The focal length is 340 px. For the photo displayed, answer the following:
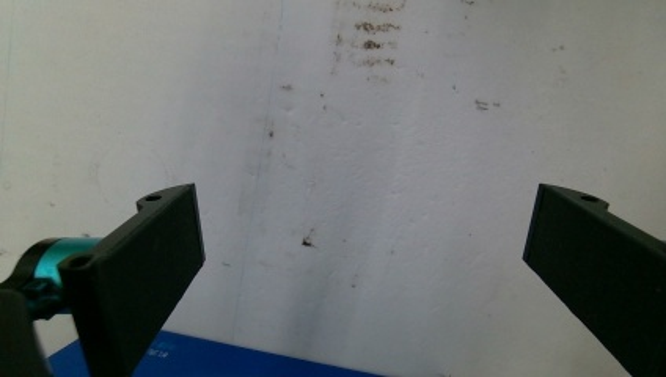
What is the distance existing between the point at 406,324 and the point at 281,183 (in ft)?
0.408

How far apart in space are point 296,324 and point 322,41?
0.187 m

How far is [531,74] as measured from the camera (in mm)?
212

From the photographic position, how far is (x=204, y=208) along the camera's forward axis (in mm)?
227

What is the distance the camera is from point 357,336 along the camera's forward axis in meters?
0.227

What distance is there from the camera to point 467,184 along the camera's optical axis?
0.218 meters

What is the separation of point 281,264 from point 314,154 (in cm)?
7.6

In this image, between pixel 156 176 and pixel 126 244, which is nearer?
pixel 126 244

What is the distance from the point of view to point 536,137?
214mm

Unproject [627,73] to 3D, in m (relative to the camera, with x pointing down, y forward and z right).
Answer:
(-0.071, 0.209, 0.184)

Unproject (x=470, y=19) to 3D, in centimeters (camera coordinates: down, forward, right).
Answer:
(-10.5, 21.1, 8.7)

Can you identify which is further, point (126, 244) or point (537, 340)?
point (537, 340)

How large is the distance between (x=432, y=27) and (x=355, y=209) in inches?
4.92

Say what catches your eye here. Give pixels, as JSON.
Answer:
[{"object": "blue box", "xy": [236, 363]}]

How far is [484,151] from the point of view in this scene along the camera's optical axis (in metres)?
0.216

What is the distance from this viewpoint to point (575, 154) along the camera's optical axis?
0.214 meters

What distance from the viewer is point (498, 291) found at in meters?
0.221
